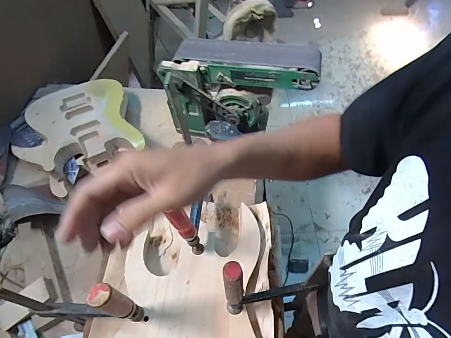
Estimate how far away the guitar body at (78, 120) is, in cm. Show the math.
Edge pixels: (11, 149), (124, 111)
True span ≈ 37.2 cm
Span in the image = √((124 − 11)² + (149 − 111)²) = 119 px
Focal length ≈ 280 px
Depth = focal length × true span / span in the image = 280 × 37.2 / 119 = 87.5 cm
